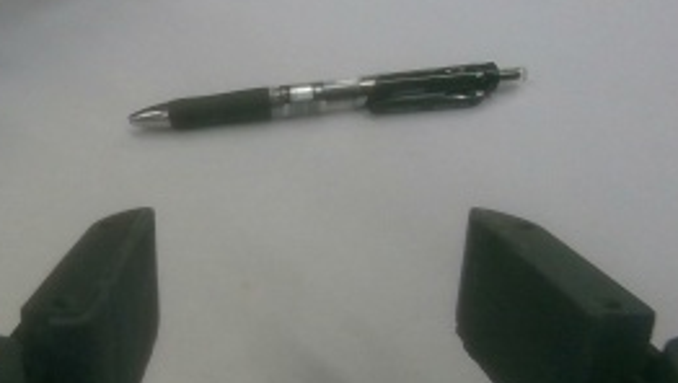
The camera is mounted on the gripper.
Measured from the camera, the pen located at (327, 97) is 22 cm away.
The spot at (474, 78) sits 22 cm from the camera.
A string stretched from the pen located at (327, 97) to the spot at (645, 273) would measure 12 cm.
The spot at (428, 327) and the spot at (555, 293) sit about 8 cm from each other.
The straight-line distance between the spot at (166, 177) and the spot at (474, 78) is 12 cm.
